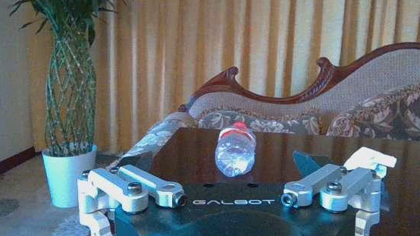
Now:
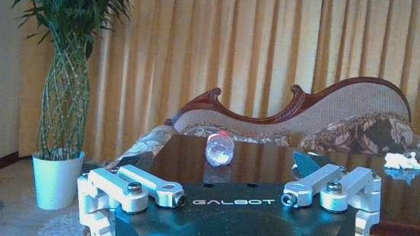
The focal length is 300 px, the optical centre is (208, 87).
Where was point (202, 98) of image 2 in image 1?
[218, 79]
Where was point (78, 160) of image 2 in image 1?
[90, 154]
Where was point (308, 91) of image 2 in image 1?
[337, 63]
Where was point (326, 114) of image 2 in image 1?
[360, 89]
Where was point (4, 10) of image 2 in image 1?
[1, 0]
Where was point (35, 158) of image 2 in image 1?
[45, 156]
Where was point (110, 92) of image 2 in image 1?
[120, 79]
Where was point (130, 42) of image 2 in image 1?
[136, 25]
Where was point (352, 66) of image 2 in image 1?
[385, 31]
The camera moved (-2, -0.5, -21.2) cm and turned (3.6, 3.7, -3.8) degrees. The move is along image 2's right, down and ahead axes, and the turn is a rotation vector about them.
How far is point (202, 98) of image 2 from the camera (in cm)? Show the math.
In image 1: (218, 79)
Lens distortion: small
Corrected for the turn = (218, 79) rotated by (-3.6, -3.7, 3.8) degrees = (199, 98)
Shift in x = 199 - 202 = -3 px, too small to triangulate
Estimated depth: about 212.6 cm
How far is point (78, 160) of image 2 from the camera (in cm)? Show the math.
In image 1: (90, 154)
Lens distortion: small
Corrected for the turn = (90, 154) rotated by (-3.6, -3.7, 3.8) degrees = (60, 167)
Shift in x = 60 - 78 = -18 px
Pixels from centre = 60 - 208 = -148 px
Depth = (focal length * move right - pixels from centre * move ahead) / shift = (300 * (-2) - (-148) * (-21.2)) / (-18) = (-600 - 3137.6) / (-18) = -3737.6 / (-18) = 207.6 cm
